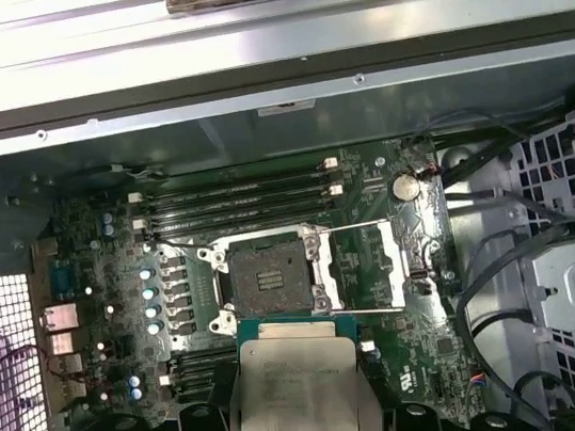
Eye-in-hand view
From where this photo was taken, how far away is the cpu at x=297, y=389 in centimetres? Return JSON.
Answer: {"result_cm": 15.3}
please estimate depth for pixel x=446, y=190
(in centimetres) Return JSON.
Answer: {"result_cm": 34.6}
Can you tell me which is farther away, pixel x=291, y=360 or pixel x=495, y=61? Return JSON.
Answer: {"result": "pixel x=495, y=61"}
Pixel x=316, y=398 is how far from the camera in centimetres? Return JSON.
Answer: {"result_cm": 15.3}
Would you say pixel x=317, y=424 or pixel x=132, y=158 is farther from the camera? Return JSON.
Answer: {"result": "pixel x=132, y=158"}
